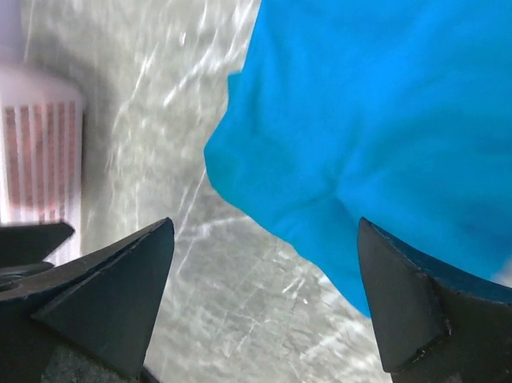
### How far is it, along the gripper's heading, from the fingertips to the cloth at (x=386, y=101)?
88 mm

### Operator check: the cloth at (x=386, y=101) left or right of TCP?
right

